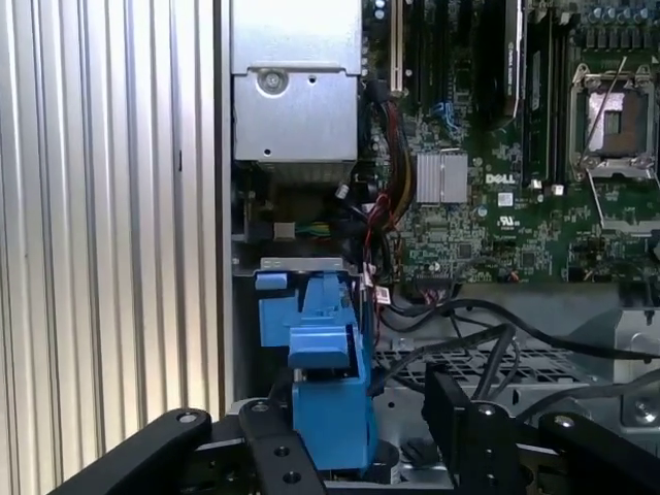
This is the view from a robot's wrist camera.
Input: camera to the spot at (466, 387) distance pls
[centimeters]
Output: 28.7
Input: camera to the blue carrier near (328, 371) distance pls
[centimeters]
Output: 12.4
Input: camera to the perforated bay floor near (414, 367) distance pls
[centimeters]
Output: 31.9
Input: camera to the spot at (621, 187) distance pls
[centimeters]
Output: 36.4
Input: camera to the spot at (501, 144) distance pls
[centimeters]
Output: 35.5
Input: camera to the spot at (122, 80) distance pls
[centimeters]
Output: 35.7
